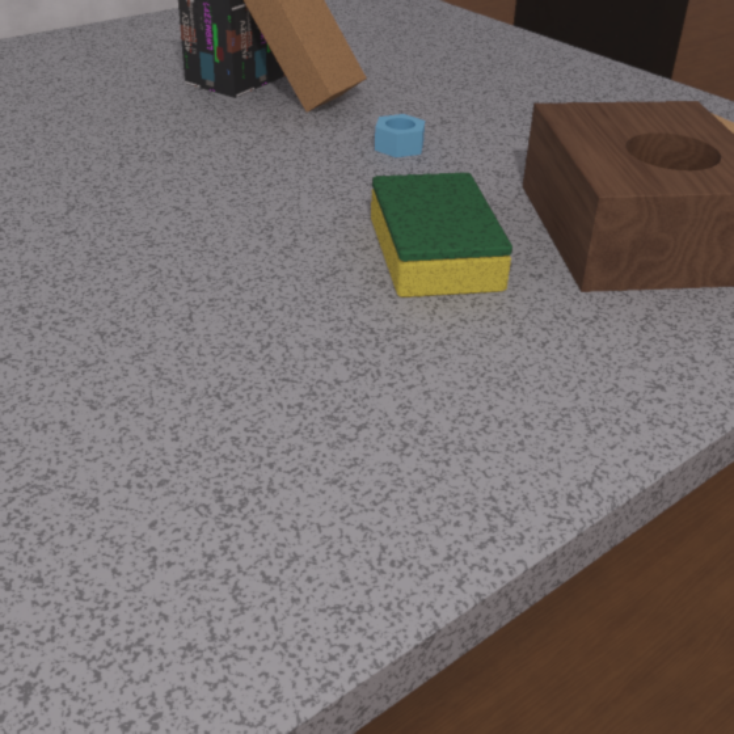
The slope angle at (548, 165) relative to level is 90°.
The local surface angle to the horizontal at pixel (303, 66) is 90°.
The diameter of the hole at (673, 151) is 0.051 m.
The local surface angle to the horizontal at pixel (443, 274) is 90°.
